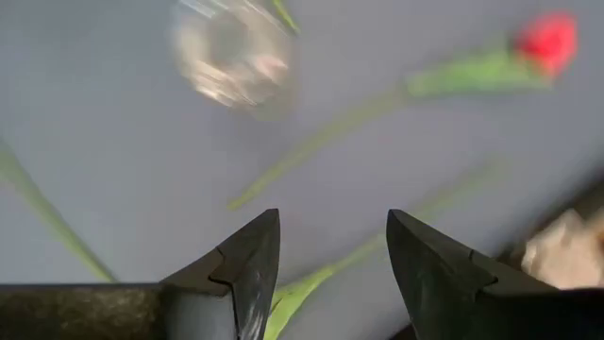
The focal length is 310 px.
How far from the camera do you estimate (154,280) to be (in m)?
0.267

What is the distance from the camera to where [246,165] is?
0.257 m

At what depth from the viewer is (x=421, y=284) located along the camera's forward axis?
0.261 ft

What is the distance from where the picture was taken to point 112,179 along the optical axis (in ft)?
0.839

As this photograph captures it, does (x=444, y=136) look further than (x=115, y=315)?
Yes

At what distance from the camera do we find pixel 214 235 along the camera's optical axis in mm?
264

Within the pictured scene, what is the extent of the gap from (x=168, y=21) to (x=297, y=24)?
0.103m

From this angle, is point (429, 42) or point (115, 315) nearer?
point (115, 315)

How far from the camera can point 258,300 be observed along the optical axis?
0.075 m

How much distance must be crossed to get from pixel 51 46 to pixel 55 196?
123 millimetres

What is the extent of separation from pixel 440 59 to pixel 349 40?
7.7cm

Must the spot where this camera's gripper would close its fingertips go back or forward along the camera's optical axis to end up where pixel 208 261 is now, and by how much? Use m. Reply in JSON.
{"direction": "back", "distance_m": 0.043}

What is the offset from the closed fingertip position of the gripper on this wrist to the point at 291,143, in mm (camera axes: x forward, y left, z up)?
(147, 24, 42)

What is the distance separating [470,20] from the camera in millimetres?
246

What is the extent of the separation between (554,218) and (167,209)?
1.112 ft

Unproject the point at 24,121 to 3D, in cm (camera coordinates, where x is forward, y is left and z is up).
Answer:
(24.8, 23.3, 4.1)

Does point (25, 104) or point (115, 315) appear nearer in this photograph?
point (115, 315)

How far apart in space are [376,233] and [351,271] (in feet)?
0.133

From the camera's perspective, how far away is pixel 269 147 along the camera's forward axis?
10.08 inches

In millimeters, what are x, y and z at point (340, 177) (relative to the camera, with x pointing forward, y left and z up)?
(261, -28, -5)

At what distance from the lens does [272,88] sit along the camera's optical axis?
25.0cm

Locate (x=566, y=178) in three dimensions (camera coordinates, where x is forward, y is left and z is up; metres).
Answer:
(0.264, -0.227, -0.006)

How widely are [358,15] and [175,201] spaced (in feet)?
0.709

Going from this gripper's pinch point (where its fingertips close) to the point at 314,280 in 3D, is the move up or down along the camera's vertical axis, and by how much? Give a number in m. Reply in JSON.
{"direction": "down", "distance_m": 0.077}

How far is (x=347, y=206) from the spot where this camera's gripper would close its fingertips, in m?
0.157
